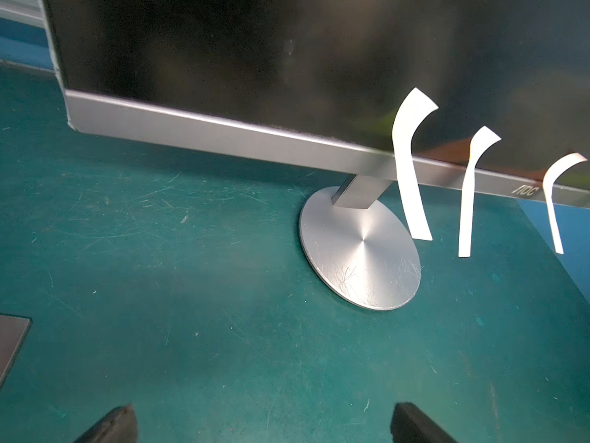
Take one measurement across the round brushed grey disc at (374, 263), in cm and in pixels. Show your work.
True span ≈ 18.8 cm
Edge pixels: (309, 198), (410, 299)
Span in pixels = √((410 − 309)² + (299 − 198)²) = 143 px
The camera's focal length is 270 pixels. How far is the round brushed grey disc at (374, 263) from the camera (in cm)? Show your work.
Depth = focal length × true span ÷ span in pixels = 270 × 18.8 ÷ 143 = 35.5 cm
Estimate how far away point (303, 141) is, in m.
0.144
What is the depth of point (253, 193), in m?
0.370
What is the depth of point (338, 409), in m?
0.273
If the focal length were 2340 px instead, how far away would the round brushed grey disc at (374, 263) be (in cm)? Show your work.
Depth = focal length × true span ÷ span in pixels = 2340 × 18.8 ÷ 143 = 307.6 cm
